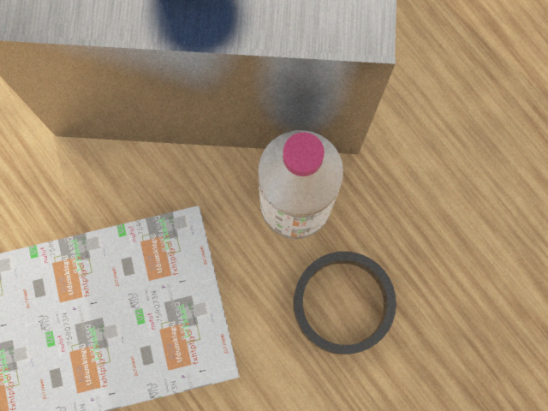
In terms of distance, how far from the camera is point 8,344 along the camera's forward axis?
720 millimetres

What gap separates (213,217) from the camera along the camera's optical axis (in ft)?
2.490

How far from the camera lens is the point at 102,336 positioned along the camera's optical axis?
72.2cm

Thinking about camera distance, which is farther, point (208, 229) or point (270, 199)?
point (208, 229)

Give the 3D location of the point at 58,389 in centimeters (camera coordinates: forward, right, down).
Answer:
(71.2, -19.1, 16.3)

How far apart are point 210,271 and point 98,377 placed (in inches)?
5.39

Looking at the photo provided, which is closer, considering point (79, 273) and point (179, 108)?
point (179, 108)

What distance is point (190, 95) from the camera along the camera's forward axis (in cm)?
63.3

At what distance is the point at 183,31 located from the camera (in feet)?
1.801

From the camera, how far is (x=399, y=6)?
0.803 m

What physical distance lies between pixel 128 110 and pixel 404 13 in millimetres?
302

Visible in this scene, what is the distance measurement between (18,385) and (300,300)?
26.2 cm

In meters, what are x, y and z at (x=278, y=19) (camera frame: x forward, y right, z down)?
(0.551, 0.003, -0.128)

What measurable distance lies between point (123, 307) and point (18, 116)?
0.715 feet

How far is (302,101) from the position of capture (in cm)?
63.1

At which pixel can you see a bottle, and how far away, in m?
[299, 183], 0.603 m

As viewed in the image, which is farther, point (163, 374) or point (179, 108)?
point (163, 374)

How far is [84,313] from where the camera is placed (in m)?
0.726
